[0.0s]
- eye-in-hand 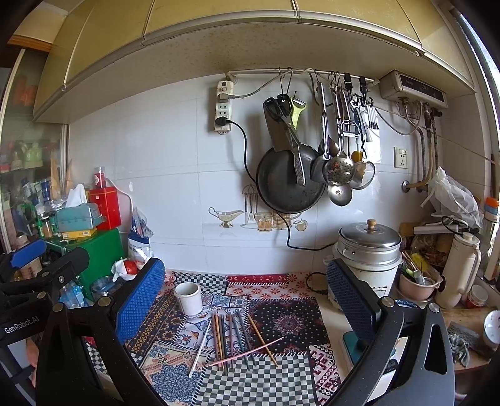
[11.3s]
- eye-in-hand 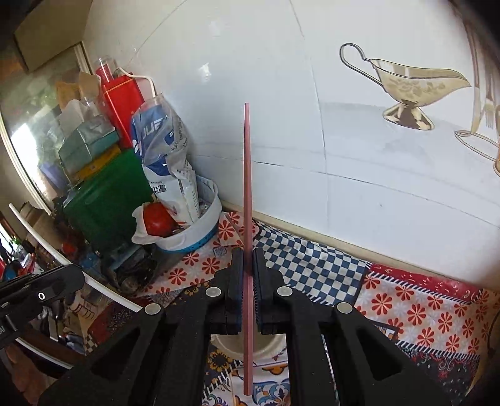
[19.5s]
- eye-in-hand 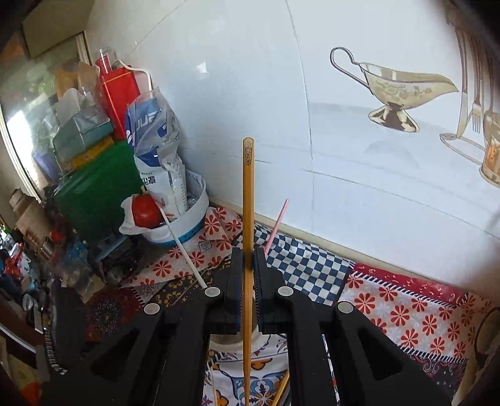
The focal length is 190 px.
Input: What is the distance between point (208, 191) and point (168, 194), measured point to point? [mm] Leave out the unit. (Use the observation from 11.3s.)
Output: 103
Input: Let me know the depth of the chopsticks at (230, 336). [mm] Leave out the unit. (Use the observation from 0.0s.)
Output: 488
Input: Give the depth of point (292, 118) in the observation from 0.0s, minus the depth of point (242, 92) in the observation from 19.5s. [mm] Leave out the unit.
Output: 316
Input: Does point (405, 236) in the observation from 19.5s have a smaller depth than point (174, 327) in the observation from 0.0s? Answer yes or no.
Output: Yes.
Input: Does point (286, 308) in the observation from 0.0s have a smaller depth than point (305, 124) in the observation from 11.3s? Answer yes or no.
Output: No.
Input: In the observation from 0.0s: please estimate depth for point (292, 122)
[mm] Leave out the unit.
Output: 538
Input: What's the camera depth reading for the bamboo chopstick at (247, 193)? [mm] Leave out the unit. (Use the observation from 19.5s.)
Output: 129
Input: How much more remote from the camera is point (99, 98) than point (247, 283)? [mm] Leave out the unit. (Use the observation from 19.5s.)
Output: 233
